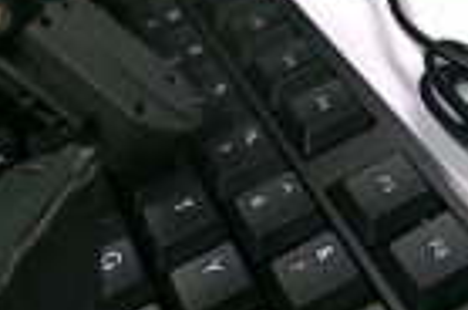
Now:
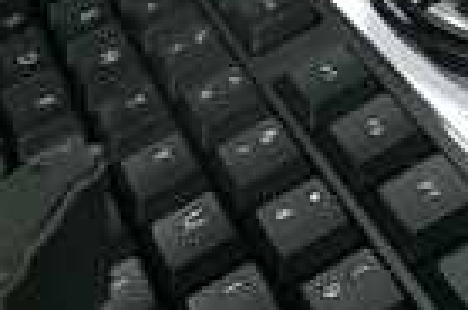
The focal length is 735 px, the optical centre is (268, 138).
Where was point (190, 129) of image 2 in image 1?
[240, 237]
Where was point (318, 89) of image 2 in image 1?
[376, 202]
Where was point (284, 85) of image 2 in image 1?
[339, 195]
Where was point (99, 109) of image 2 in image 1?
[145, 211]
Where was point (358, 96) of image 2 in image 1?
[418, 211]
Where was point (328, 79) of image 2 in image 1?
[386, 192]
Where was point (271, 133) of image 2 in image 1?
[327, 249]
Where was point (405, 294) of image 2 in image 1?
out of view
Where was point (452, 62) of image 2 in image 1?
out of view
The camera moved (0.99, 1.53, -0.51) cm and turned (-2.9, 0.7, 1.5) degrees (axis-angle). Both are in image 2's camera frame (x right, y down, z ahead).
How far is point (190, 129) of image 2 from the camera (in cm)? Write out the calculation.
In image 1: (240, 237)
Lens distortion: small
With the camera's turn undone = (240, 237) rotated by (2.9, -0.7, -1.5) degrees = (233, 200)
Disparity in y = 200 − 129 = 71 px
Pixels from centre = 200 − 138 = 62 px
Depth = (focal length × move down − pixels from centre × move ahead) / disparity = (735 × 1.53 − 62 × (-0.51)) / 71 = (1124.55 − (-31.62)) / 71 = 1156.17 / 71 = 16.3 cm
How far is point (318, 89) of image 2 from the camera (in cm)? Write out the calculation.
In image 1: (376, 202)
Lens distortion: small
With the camera's turn undone = (376, 202) rotated by (2.9, -0.7, -1.5) degrees = (368, 162)
Disparity in y = 162 − 89 = 73 px
Pixels from centre = 162 − 138 = 24 px
Depth = (focal length × move down − pixels from centre × move ahead) / disparity = (735 × 1.53 − 24 × (-0.51)) / 73 = (1124.55 − (-12.24)) / 73 = 1136.79 / 73 = 15.6 cm
